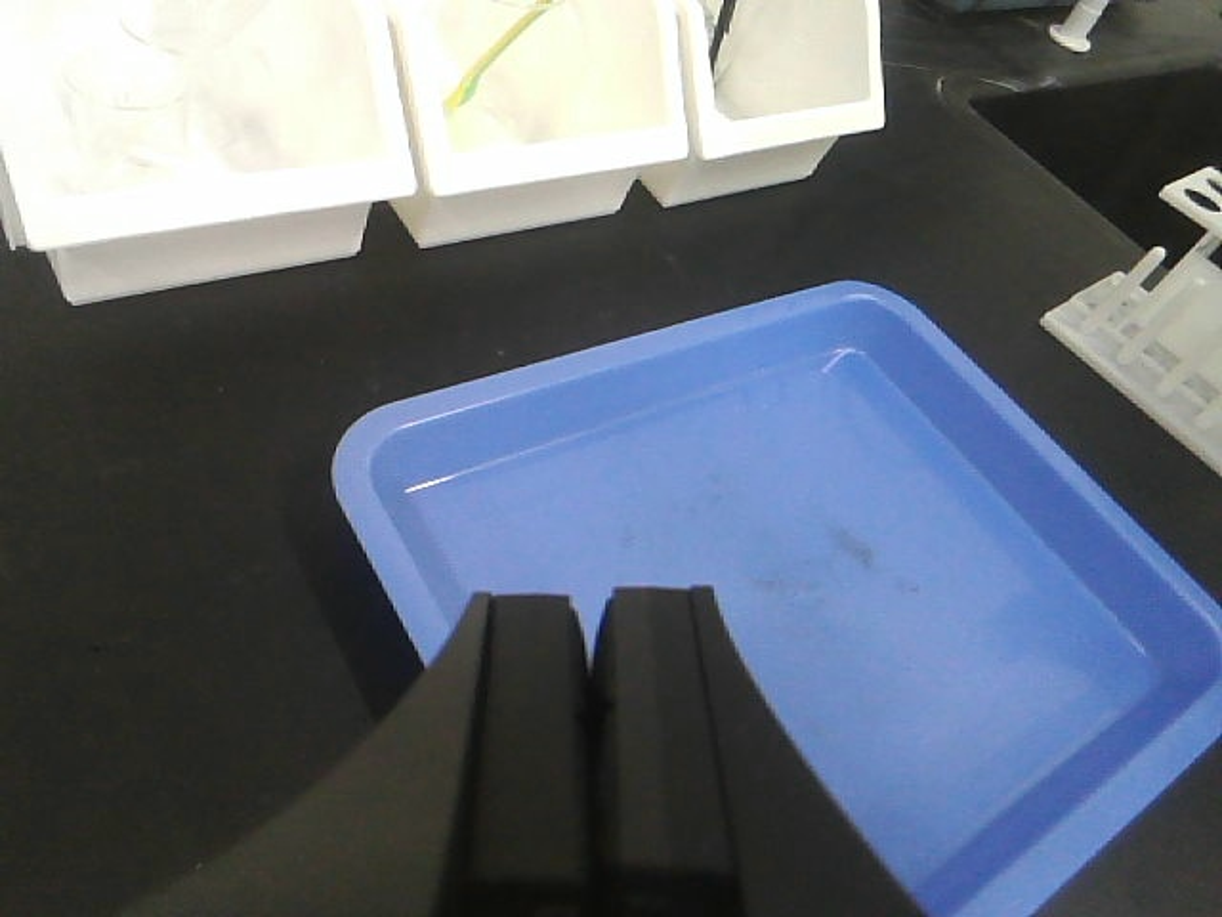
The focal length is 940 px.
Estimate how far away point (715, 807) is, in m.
0.074
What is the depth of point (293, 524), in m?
0.361
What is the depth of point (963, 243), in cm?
62.9
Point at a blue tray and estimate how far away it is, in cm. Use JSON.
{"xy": [982, 654], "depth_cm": 40.1}
